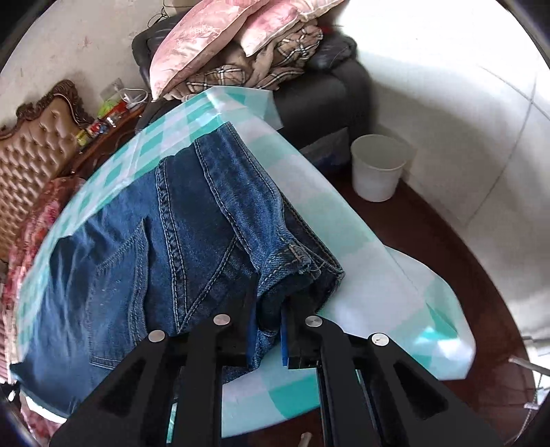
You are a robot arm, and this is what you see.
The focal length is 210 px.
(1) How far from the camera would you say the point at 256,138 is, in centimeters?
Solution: About 23.1 cm.
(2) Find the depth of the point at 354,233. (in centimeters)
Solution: About 14.3 cm.
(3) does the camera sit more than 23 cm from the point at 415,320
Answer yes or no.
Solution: No.
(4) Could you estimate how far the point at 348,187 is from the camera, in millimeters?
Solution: About 936 mm.
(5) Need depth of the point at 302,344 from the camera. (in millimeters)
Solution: About 67 mm.
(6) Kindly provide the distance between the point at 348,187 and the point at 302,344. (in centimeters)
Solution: About 95.8 cm.
